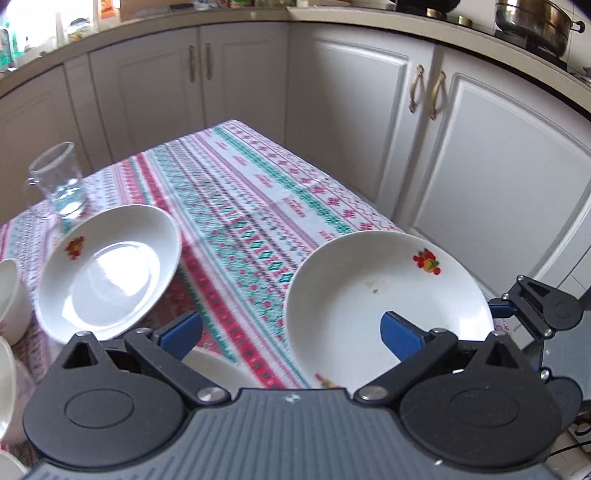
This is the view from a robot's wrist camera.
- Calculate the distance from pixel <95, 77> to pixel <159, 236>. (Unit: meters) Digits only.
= 0.776
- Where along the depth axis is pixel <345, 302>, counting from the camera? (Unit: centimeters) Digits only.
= 23.8
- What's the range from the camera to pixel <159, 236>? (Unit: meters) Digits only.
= 0.274
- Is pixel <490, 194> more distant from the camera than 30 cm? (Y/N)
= Y
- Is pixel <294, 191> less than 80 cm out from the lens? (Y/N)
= Y
